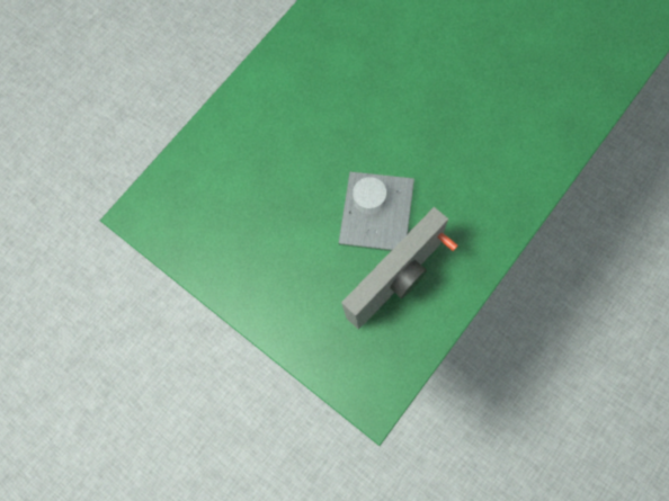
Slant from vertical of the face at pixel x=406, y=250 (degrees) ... 89°
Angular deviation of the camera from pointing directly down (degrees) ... 18°
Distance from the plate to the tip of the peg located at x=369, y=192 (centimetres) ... 2.3 centimetres
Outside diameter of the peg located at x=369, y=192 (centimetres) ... 4.6 centimetres
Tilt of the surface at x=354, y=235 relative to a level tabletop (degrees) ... 0°
